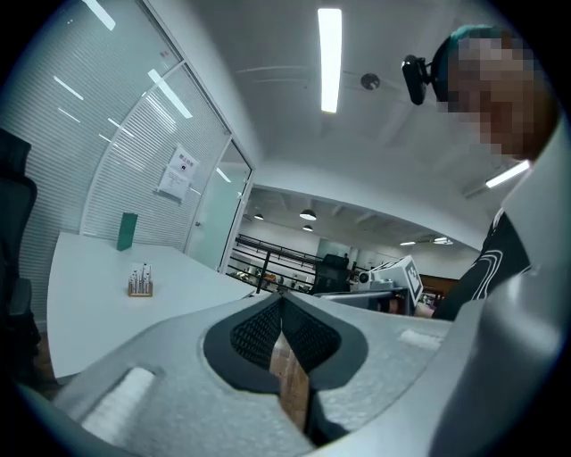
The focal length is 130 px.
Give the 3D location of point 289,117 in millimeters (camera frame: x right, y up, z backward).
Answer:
(105, 2260, -2332)

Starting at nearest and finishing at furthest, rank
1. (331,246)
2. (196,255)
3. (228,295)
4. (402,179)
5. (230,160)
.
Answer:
(228,295), (196,255), (230,160), (402,179), (331,246)

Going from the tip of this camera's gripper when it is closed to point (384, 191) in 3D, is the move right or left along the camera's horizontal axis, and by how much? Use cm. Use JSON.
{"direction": "right", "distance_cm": 194.1}

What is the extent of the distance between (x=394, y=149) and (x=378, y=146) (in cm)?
41.5

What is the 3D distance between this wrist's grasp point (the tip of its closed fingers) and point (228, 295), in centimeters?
81.4

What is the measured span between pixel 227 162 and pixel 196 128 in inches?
29.92

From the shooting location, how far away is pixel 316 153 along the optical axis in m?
2.63

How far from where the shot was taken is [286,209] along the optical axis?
17.402 feet

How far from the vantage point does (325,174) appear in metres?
2.49

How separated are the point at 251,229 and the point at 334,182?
3850 mm

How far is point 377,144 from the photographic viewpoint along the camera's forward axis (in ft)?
7.74

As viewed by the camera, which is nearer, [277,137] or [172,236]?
[172,236]

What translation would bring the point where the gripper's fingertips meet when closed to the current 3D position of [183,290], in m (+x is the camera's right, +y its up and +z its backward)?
(-0.550, -0.291, -0.473)

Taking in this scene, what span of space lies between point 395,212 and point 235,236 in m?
3.07

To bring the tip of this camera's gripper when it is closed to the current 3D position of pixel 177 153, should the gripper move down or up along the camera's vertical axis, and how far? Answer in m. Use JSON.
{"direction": "up", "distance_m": 0.773}

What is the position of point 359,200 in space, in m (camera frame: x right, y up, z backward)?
(1.394, 0.485, -2.273)

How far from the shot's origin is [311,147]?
8.802ft

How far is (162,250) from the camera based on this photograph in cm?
97.6

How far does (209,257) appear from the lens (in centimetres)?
196.8

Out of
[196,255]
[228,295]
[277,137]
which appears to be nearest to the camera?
[228,295]

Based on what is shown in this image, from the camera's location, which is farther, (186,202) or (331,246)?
(331,246)

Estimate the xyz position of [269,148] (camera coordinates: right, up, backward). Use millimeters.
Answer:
(-336, 1804, -2846)

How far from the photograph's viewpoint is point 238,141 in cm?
186.6

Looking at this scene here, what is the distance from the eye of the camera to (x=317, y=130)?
2497 millimetres

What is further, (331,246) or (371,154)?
(331,246)

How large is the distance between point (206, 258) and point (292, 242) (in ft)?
11.55

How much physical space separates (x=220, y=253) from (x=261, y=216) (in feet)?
10.73
